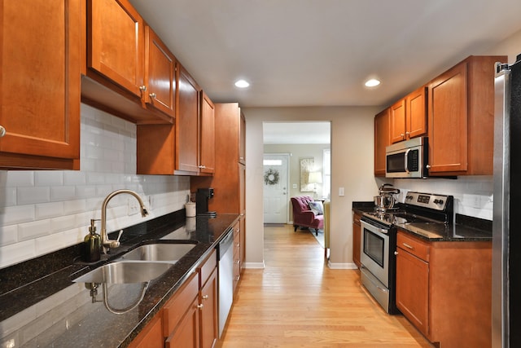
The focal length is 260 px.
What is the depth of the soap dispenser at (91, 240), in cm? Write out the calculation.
Edges: (93, 218), (91, 262)
Actual size ≈ 22.6 cm
Apparent size = √((93 - 91)² + (262 - 218)²) = 44 px
Distance from the camera = focal length × actual size / apparent size = 260 × 22.6 / 44 = 133.5 cm
